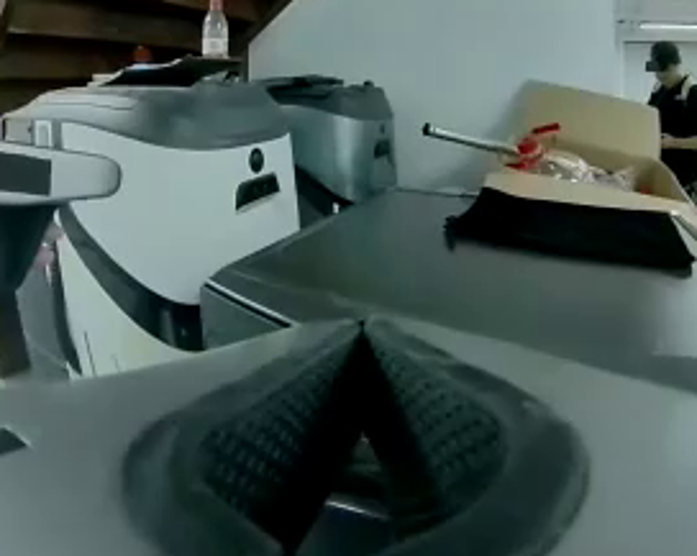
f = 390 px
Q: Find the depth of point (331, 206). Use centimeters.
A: Approximately 130.6 cm
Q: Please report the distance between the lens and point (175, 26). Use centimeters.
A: Approximately 147.7 cm
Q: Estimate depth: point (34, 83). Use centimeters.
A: Approximately 126.2 cm
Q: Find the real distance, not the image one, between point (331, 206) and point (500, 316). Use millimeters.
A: Approximately 1004 mm
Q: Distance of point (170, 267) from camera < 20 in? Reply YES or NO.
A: NO
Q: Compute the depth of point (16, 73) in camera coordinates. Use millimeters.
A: Approximately 1122 mm
